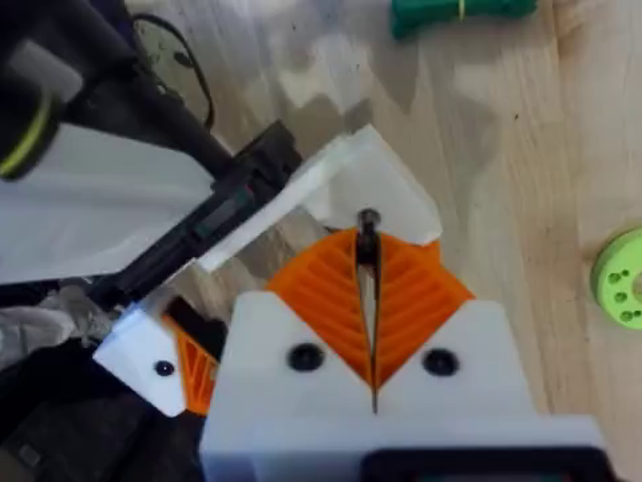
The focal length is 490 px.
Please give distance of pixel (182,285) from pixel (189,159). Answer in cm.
roughly 27.1 cm
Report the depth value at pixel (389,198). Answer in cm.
roughly 20.1 cm
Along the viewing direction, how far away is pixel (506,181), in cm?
roughly 37.0 cm
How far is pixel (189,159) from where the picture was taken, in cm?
roughly 19.2 cm
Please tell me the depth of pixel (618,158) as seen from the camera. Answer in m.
roughly 0.352 m
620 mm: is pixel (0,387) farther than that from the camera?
yes
